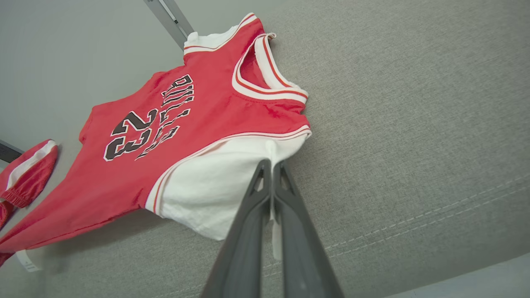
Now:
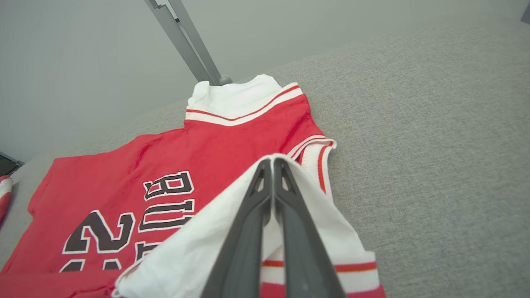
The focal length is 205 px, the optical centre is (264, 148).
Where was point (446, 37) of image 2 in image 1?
out of view
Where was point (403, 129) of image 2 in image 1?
[317, 22]
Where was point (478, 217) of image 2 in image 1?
[349, 43]
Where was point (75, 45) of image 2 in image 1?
[89, 43]
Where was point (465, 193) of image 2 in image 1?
[344, 36]
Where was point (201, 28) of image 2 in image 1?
[188, 14]
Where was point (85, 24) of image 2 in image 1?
[95, 24]
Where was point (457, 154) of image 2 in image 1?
[344, 23]
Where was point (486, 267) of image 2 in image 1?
[349, 58]
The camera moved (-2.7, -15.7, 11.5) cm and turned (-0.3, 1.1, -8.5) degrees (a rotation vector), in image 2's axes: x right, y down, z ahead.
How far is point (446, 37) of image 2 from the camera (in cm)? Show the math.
In image 1: out of view, so can't triangulate
Estimated depth ≈ 25.4 cm
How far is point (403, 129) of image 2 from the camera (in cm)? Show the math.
In image 1: (317, 22)
Lens distortion: small
Corrected for the turn = (317, 22) rotated by (0.3, -1.1, 8.5) degrees = (331, 30)
Parallax in y = 30 - 129 = -99 px
Pixels from centre = 30 - 148 = -118 px
Depth = (focal length × move down - pixels from centre × move ahead) / parallax = (205 × (-15.7) - (-118) × 11.5) / (-99) = (-3218.5 - (-1357)) / (-99) = -1861.5 / (-99) = 18.8 cm
